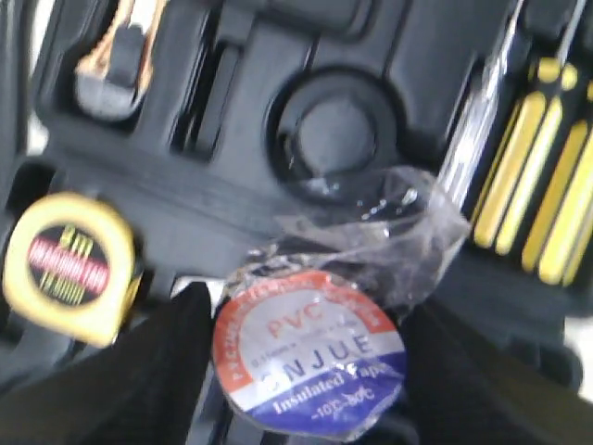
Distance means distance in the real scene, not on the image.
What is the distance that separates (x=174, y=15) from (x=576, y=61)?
177 millimetres

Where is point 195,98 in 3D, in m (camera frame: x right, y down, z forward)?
(-0.047, -0.050, 0.215)

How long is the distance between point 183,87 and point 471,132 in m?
0.130

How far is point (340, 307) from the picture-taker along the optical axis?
0.106m

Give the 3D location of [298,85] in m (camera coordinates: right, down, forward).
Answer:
(0.002, -0.055, 0.209)

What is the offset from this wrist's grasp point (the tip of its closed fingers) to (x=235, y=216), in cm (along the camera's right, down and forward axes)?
(-2.9, -2.9, 8.9)

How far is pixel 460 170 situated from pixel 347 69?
0.222 feet

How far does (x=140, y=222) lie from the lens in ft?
0.702

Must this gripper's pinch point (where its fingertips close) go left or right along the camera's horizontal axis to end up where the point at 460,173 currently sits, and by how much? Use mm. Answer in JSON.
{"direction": "right", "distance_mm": 72}

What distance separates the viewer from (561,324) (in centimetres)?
20.1

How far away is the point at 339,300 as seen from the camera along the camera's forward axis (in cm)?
10.6

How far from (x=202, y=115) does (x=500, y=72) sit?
0.136 metres

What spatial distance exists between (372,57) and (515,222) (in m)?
0.096

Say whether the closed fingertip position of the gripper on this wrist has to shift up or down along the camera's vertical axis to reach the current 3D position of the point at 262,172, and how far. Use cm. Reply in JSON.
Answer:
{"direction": "up", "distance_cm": 4.9}

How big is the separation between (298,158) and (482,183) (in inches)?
3.28

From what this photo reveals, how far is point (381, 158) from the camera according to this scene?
206mm

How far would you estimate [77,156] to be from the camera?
21.6 cm

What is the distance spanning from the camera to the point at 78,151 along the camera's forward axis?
0.216 m

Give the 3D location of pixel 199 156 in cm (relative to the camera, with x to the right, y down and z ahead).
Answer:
(-4.5, -2.3, 21.6)

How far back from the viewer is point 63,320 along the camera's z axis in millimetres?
217

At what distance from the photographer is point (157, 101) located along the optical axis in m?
0.211

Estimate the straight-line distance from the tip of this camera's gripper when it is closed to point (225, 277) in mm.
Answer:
97
